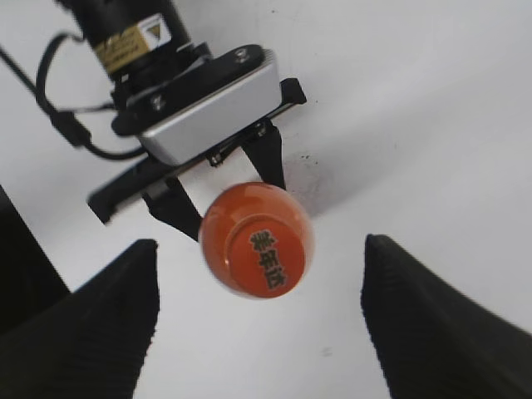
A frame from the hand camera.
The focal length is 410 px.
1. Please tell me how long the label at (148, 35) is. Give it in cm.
4.4 cm.
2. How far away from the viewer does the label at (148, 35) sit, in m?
0.241 m.
